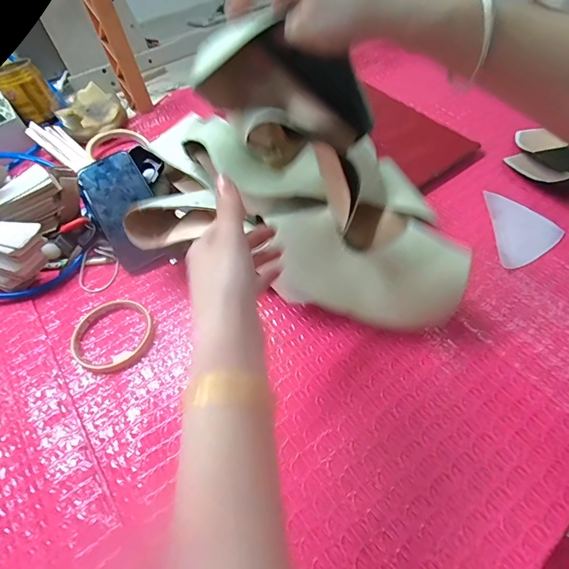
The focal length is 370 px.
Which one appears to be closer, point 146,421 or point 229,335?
point 229,335

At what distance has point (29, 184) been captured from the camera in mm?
467

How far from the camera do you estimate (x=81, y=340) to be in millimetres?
425

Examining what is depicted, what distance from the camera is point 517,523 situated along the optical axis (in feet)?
0.948

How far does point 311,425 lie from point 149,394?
164mm

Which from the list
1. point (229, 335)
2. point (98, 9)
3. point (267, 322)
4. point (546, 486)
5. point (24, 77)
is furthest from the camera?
point (24, 77)

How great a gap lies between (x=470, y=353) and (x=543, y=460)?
0.104 metres

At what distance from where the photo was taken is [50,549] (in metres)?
0.310

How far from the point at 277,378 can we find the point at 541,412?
24.5 centimetres

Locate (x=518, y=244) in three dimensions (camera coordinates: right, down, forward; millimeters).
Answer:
(286, -49, 444)

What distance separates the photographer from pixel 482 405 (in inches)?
13.45

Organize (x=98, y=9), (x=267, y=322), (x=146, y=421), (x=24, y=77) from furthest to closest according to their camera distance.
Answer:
(x=24, y=77), (x=98, y=9), (x=267, y=322), (x=146, y=421)

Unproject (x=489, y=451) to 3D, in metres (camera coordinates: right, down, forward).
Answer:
(0.177, 0.144, 0.320)

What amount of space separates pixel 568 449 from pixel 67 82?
0.899 metres

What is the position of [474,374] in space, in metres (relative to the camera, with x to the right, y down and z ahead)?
(0.186, 0.087, 0.361)

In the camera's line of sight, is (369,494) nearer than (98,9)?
Yes

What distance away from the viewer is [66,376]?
404 millimetres

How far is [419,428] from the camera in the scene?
13.30 inches

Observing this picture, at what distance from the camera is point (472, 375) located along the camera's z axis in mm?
361

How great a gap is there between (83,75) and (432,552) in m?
0.891

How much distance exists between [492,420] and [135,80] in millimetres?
662

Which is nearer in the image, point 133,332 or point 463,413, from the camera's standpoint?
point 463,413

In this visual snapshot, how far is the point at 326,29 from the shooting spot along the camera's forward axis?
0.222 meters
